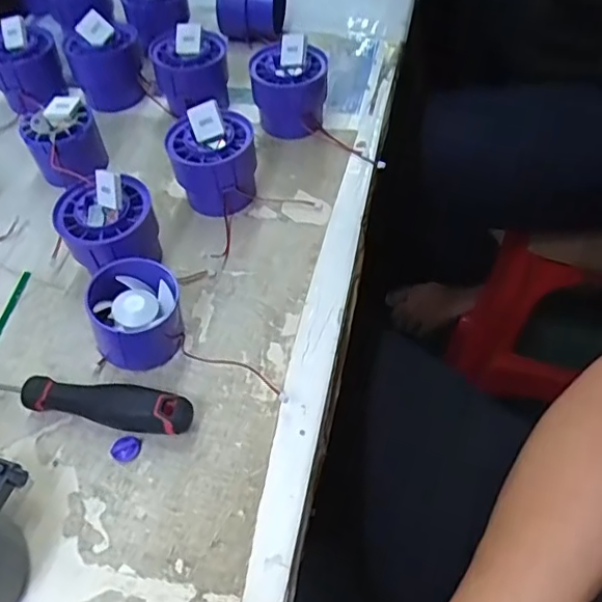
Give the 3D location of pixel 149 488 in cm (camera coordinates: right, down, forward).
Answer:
(-7.5, 9.3, 29.6)

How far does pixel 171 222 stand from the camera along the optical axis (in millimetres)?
403

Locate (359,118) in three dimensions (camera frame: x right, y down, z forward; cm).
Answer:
(4.5, -14.0, 45.9)

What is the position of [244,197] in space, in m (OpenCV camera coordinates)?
(-0.037, -0.068, 0.391)

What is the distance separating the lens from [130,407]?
30.2 centimetres

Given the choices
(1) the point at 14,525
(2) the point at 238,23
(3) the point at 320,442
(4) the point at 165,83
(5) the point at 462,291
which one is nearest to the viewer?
(1) the point at 14,525

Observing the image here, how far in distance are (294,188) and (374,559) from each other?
289mm

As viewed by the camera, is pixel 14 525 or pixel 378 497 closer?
pixel 14 525

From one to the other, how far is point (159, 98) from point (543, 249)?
539 mm

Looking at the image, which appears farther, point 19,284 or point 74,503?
point 19,284

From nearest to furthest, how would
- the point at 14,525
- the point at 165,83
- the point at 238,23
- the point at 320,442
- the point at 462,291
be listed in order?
the point at 14,525, the point at 320,442, the point at 165,83, the point at 238,23, the point at 462,291

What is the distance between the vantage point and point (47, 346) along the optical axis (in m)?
0.348

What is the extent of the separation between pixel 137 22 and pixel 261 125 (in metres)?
0.156

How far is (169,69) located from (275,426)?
274 millimetres

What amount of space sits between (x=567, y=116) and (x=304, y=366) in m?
0.523

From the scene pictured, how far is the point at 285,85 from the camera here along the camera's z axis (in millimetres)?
409

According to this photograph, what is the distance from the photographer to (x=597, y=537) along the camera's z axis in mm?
267

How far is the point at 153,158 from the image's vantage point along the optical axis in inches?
17.11

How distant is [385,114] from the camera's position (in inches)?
18.04

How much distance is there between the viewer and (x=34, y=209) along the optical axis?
414 millimetres

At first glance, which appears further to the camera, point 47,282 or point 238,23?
point 238,23

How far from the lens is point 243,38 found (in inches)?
20.41
